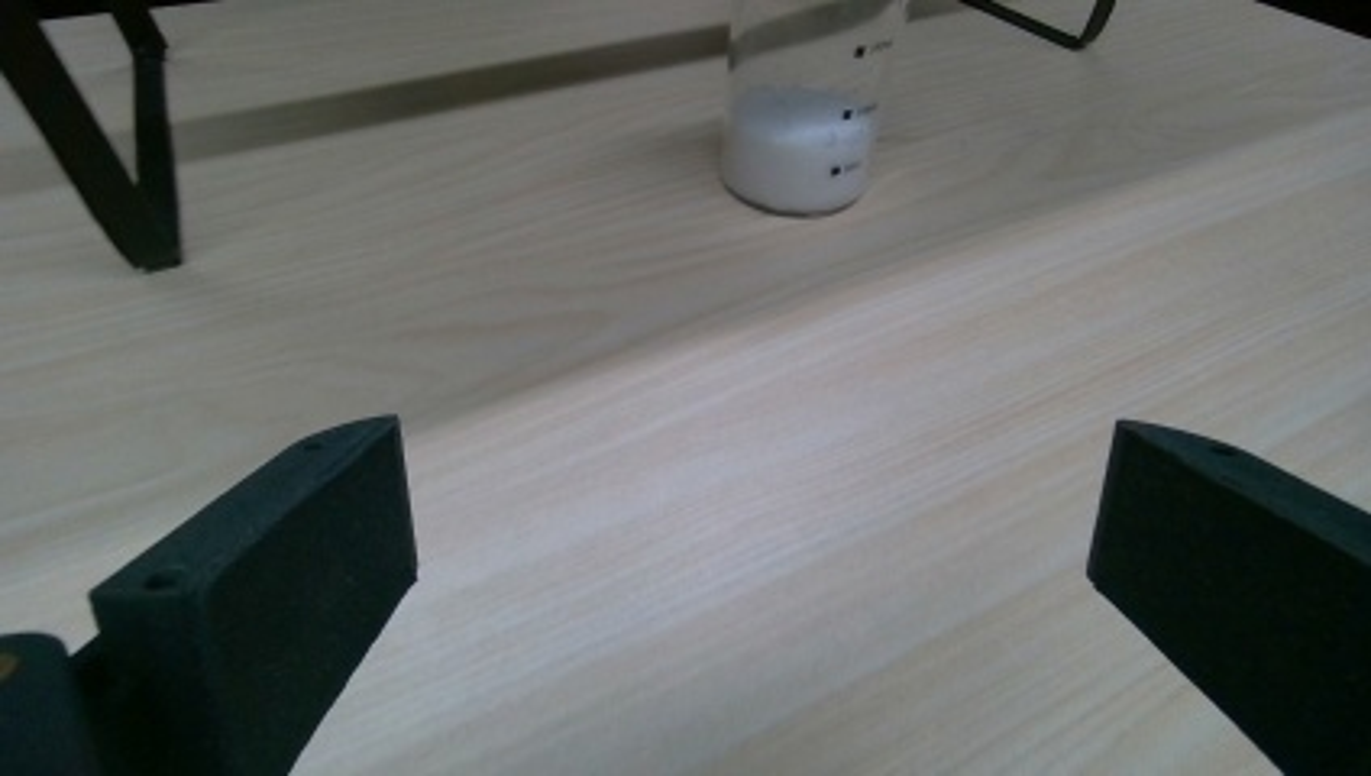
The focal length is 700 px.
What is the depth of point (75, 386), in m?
0.228
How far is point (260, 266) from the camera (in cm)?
27.4
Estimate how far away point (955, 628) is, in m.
0.180
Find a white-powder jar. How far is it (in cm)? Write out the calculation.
Position in the image: (803, 121)
Opposite edges: (727, 101), (885, 110)
Size in pixels = sqrt((885 - 727)^2 + (110 - 101)^2) = 158 px
Actual size: about 7.1 cm
Depth = focal length * actual size / size in pixels = 700 * 7.1 / 158 = 31.5 cm
